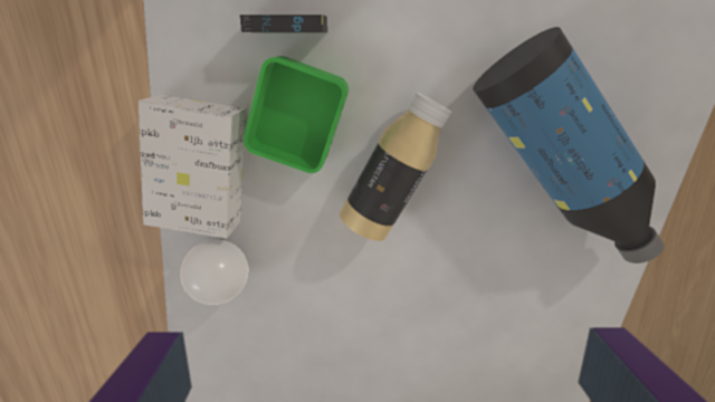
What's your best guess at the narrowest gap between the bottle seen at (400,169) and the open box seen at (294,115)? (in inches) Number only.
1.2
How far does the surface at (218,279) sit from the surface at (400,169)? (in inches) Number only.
6.8
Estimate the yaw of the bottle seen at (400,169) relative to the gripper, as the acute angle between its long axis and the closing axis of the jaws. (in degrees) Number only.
63
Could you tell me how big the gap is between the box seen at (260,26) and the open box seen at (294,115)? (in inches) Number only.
0.7
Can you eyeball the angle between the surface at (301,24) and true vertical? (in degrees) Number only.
90
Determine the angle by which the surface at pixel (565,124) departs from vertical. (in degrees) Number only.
86
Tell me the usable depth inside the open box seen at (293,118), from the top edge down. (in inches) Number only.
0.9
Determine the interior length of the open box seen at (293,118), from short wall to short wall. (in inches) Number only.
2.8
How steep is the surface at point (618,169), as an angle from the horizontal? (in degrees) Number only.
17
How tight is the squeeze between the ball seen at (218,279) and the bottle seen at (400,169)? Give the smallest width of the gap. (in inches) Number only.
3.8
